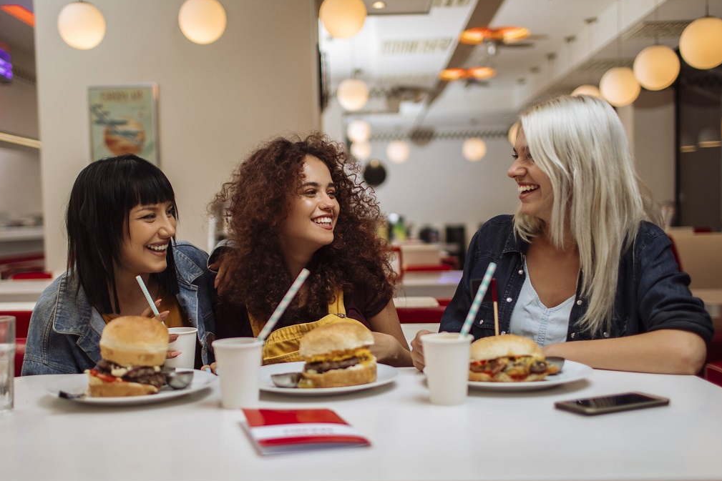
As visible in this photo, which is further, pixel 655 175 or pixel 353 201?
pixel 655 175

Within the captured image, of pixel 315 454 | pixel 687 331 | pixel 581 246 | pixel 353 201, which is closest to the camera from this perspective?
pixel 315 454

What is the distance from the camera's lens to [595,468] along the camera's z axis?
0.89 meters

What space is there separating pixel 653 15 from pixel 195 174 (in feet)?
17.1

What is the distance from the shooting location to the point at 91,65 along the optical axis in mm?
5677

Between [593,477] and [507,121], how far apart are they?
1558 cm

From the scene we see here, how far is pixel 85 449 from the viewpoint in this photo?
3.25ft

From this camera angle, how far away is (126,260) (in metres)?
1.88

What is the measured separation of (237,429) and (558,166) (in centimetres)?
118

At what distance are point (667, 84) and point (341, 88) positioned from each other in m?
3.72

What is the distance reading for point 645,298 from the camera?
174 cm

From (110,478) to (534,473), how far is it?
21.1 inches

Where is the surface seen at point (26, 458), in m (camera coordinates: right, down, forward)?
(-0.47, 0.31, 0.95)

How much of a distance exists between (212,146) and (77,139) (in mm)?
1124

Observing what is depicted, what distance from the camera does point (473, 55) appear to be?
427 inches

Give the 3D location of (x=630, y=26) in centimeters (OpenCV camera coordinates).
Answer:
(303, -242, 798)

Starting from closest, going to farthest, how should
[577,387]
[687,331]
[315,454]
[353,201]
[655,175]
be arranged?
1. [315,454]
2. [577,387]
3. [687,331]
4. [353,201]
5. [655,175]

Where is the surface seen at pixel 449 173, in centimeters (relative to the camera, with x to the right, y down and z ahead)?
(222, -168, 1749)

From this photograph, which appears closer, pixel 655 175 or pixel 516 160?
pixel 516 160

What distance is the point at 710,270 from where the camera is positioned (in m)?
4.35

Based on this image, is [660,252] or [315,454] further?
[660,252]

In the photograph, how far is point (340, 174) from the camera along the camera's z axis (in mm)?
2286

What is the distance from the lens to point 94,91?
5.66 m
